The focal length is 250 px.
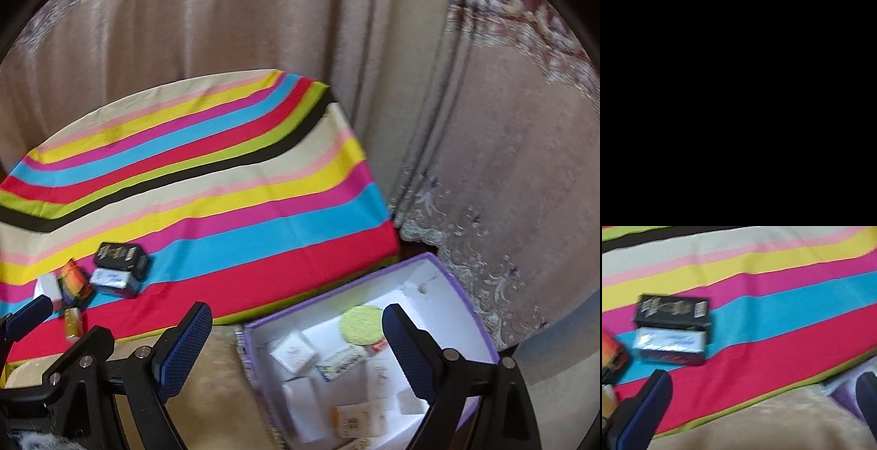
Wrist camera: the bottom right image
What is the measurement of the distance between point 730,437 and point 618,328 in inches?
7.49

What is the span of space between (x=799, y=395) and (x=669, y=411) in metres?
0.13

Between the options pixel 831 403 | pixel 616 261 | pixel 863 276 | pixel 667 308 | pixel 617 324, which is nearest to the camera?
pixel 831 403

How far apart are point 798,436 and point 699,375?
0.404ft

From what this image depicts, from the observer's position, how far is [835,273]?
38.4 centimetres

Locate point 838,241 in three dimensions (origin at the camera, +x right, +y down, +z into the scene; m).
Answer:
(0.190, -0.185, 0.437)

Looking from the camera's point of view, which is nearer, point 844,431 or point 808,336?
point 844,431

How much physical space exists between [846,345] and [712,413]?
0.19 m

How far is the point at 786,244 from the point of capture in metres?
0.41

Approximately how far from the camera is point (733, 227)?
0.43 meters

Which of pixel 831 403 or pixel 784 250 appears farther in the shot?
pixel 784 250

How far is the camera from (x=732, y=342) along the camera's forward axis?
28.4cm

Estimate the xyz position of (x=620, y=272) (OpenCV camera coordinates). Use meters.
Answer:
(-0.180, -0.091, 0.338)

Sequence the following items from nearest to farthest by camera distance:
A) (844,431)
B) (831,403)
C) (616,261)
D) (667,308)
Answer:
(844,431) → (831,403) → (667,308) → (616,261)

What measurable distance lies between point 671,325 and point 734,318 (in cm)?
8.2

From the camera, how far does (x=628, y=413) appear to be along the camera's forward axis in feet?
0.28

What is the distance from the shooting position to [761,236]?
0.42 m

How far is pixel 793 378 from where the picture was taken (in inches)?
10.64

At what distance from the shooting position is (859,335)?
12.43 inches

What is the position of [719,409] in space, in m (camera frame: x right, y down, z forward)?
(-0.020, 0.070, 0.237)

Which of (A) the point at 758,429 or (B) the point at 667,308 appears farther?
(B) the point at 667,308

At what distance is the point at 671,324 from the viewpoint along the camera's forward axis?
25.5 cm

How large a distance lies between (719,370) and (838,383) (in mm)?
140
